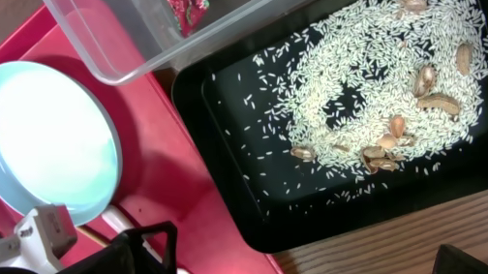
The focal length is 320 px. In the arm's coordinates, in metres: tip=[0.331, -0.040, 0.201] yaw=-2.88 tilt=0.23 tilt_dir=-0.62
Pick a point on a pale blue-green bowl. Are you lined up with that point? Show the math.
Pale blue-green bowl: pixel (47, 144)
Where the gripper would land: (316, 126)
Offset right in the image: about -0.299 m
Offset up in the image: about -0.032 m
Image right, in the arm's axes = (cos(yaw), sin(yaw)) = (cos(-2.88), sin(-2.88)) = (-0.966, -0.259)
Image up, in the arm's axes = (-sin(yaw), cos(yaw)) = (0.259, -0.966)
Move = offset right * image right + offset up * image up = -0.299 * (-0.966, -0.259) + (-0.032) * (0.259, -0.966) = (0.281, 0.108) m
New position = tip + move = (0.331, -0.040) + (0.281, 0.108) = (0.612, 0.068) m
Length of the move = sqrt(0.281^2 + 0.108^2) = 0.301 m
Lined up (within 0.02 m)? 0.301 >= 0.02, so no
